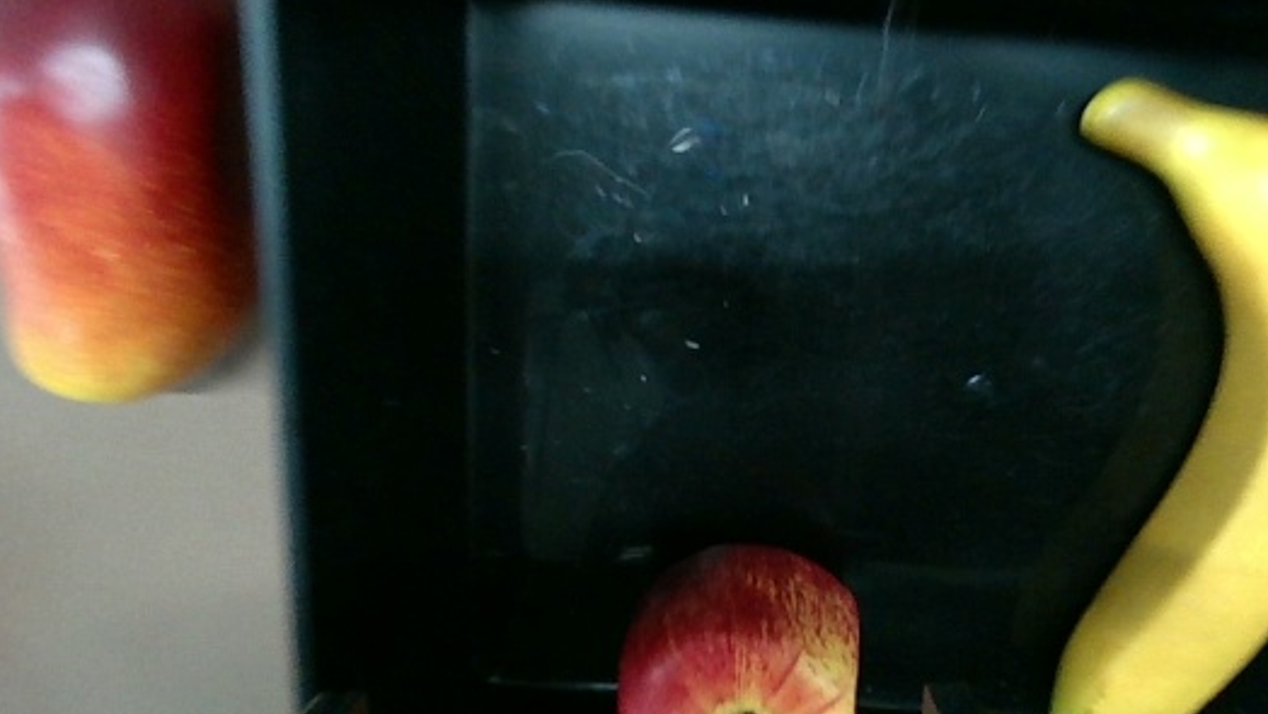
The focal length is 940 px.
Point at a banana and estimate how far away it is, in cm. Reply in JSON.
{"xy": [1252, 419], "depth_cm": 24.7}
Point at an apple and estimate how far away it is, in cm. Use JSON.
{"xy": [739, 691], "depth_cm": 22.9}
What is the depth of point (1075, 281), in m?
0.265
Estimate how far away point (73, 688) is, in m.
0.307
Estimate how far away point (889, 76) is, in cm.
25.0
